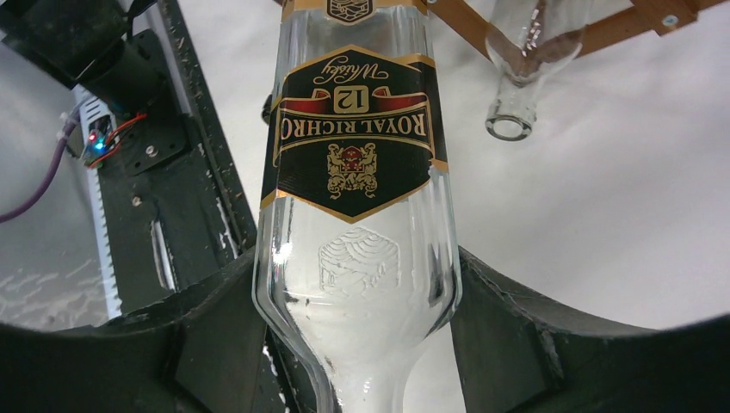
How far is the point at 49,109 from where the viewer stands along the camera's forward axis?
44.1 cm

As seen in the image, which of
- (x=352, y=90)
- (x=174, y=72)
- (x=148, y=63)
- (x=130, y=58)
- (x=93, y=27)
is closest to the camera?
(x=352, y=90)

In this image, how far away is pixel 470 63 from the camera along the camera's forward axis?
0.35 m

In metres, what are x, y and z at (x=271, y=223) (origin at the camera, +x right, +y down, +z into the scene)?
(-0.029, 0.005, 0.116)

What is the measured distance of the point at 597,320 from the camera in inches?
2.92

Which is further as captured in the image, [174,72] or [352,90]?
[174,72]

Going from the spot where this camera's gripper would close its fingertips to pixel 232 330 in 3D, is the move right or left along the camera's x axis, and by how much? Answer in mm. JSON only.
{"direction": "left", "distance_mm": 31}

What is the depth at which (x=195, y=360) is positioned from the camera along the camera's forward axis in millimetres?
74

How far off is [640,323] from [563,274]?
2.12 inches

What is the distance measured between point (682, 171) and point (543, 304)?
10.93 inches

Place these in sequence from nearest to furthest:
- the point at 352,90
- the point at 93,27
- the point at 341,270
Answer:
the point at 341,270 → the point at 352,90 → the point at 93,27

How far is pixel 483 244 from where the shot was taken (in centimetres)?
28.6

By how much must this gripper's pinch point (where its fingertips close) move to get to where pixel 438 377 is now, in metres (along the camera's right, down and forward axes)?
(0.054, 0.102, 0.109)

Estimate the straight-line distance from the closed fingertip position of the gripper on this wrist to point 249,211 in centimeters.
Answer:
21.9

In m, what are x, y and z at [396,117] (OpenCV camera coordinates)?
(0.011, -0.031, 0.127)

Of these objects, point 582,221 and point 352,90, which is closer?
point 352,90

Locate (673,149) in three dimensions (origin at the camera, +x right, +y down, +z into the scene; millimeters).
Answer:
(238, -45, 283)

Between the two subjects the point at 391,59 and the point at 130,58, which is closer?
the point at 391,59

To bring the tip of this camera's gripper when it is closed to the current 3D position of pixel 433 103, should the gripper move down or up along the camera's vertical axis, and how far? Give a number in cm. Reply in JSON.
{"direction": "up", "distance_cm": 5.4}

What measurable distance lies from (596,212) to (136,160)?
42.2 centimetres

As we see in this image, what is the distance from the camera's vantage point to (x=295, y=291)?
0.11m

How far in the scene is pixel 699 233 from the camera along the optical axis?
0.26 metres

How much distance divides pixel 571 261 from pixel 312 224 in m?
0.23

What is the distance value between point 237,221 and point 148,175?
0.12 metres

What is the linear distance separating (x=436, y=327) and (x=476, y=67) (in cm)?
29.9

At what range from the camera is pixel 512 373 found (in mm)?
77

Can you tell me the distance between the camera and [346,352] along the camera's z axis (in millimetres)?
106
